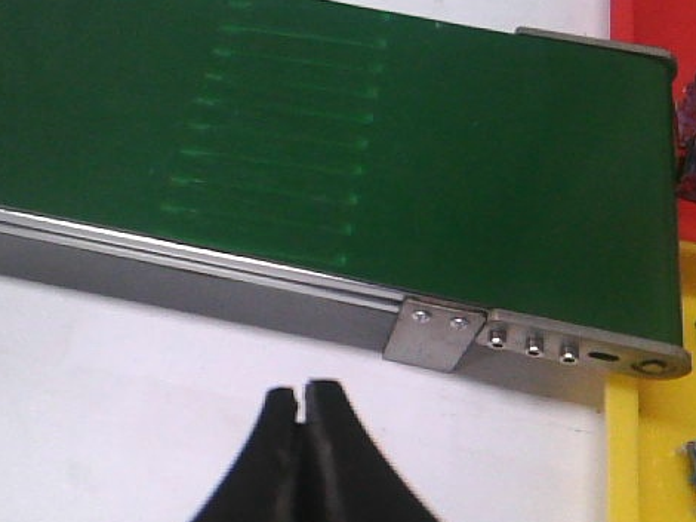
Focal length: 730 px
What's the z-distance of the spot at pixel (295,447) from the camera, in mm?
The estimated depth of the spot at pixel (295,447) from the camera is 92 mm.
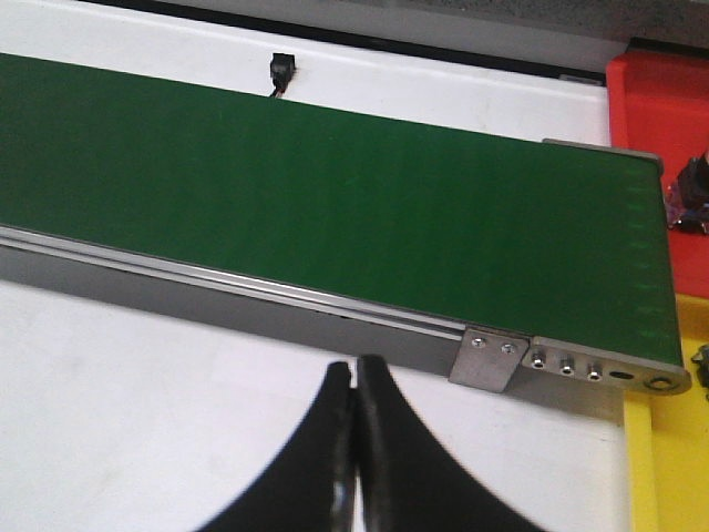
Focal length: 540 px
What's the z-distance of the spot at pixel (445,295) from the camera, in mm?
The estimated depth of the spot at pixel (445,295) from the camera is 300 mm.
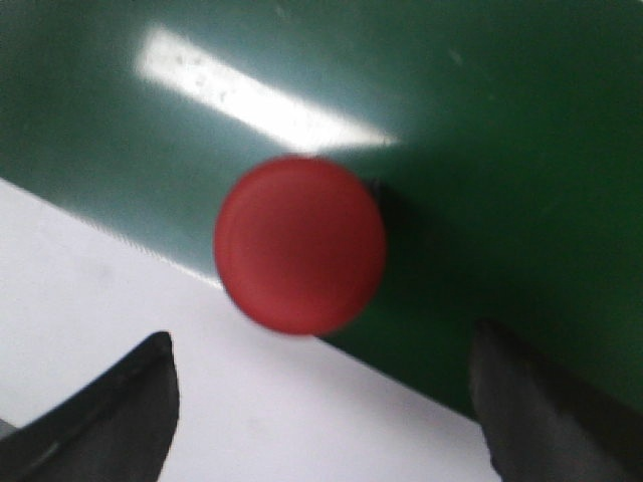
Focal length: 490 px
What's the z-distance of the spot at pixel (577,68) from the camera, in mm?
The estimated depth of the spot at pixel (577,68) from the camera is 167 mm.
